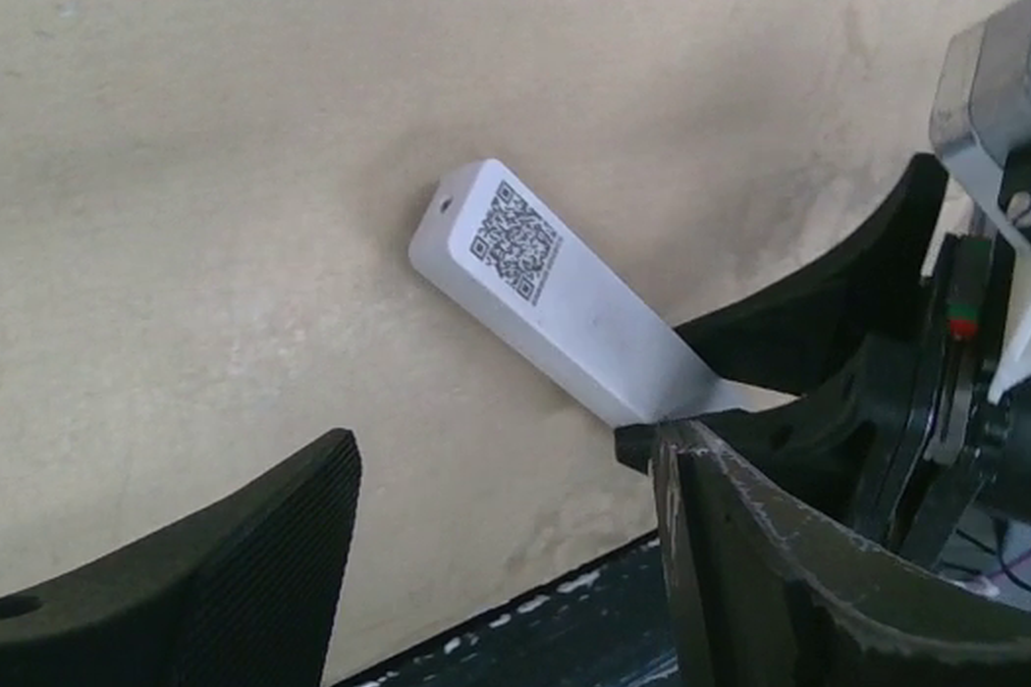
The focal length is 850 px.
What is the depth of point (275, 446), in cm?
24.7
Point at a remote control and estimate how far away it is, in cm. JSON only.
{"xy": [552, 289], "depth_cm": 25.1}
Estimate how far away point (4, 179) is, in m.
0.193
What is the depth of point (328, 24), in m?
0.228
